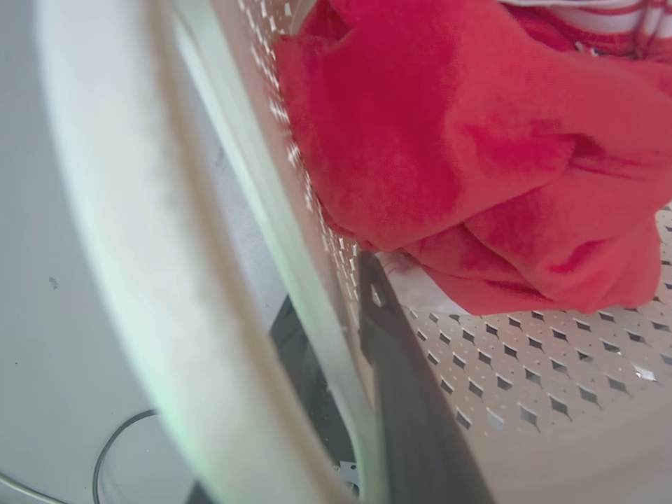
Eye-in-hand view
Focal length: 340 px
lens-to-pixel column 7, row 281 distance	40.1 centimetres
pixel column 11, row 159 range from camera	38.1 centimetres
pixel column 75, row 439 depth from viewpoint	42.6 centimetres
camera-to-pixel column 111, row 408 distance	41.8 centimetres
pixel column 75, row 462 depth estimate	43.3 centimetres
pixel column 75, row 439 ↔ pixel column 11, row 159 distance	34.0 centimetres
pixel column 10, row 473 camera range	43.8 centimetres
